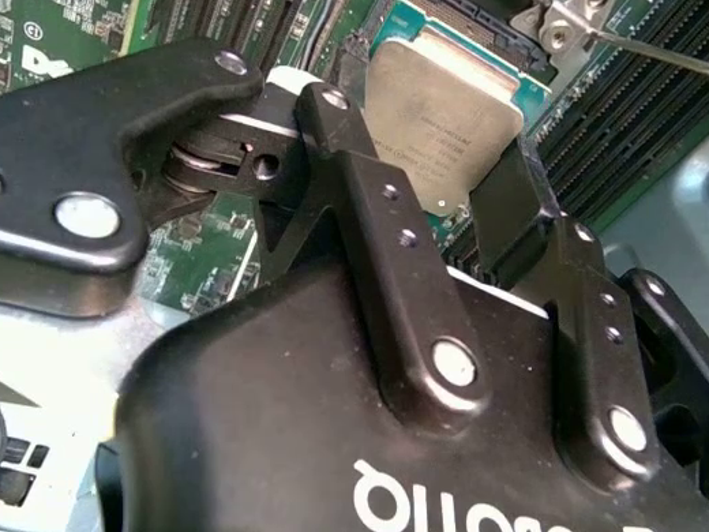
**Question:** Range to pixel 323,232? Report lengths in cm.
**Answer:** 10.2

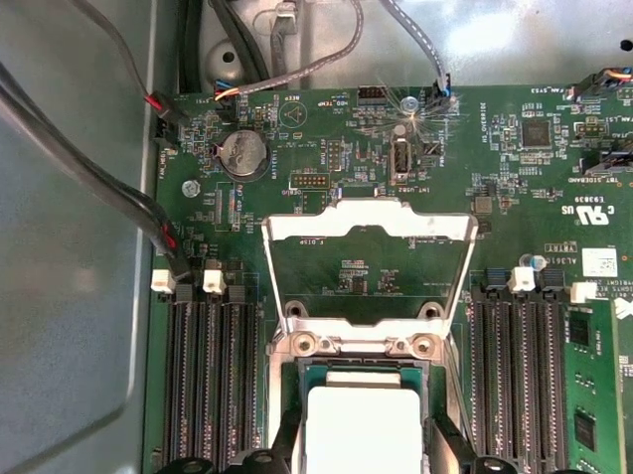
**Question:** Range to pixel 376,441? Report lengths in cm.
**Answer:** 11.6

